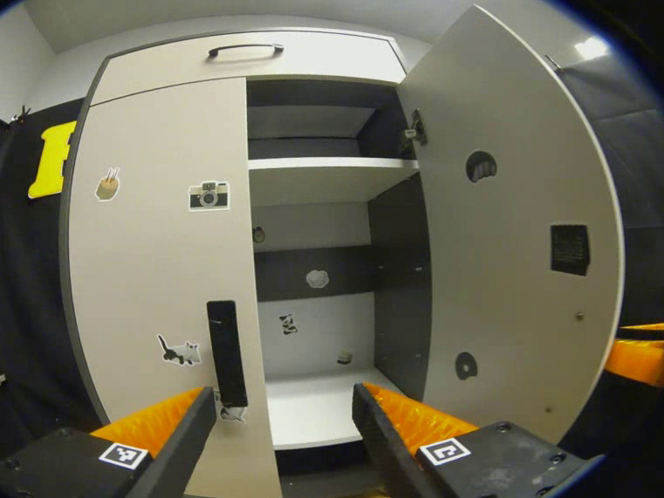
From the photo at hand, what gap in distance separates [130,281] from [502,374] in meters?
0.428

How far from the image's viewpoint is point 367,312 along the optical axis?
66.3cm

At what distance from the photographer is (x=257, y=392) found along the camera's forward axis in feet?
0.975

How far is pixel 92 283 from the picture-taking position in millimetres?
251

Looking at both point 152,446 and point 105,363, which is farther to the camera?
point 105,363

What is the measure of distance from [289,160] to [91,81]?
1.046 m

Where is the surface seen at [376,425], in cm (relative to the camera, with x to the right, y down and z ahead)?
(2.4, 8.8, 10.1)

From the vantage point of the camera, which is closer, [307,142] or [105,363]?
[105,363]

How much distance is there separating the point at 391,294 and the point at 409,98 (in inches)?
15.99

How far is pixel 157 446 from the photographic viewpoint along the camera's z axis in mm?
64

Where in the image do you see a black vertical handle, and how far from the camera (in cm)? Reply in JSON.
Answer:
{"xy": [227, 352], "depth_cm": 25.9}

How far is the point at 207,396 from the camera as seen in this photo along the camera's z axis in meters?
0.121

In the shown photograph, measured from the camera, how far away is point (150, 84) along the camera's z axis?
0.284 metres

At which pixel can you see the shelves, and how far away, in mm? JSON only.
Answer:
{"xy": [323, 177], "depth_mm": 422}

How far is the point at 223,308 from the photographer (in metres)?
0.260

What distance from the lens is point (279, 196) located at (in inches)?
20.66

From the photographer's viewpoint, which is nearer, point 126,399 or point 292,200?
point 126,399

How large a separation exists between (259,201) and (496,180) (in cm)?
45.6

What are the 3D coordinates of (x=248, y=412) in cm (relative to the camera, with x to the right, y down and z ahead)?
(-9.9, 24.3, 29.5)
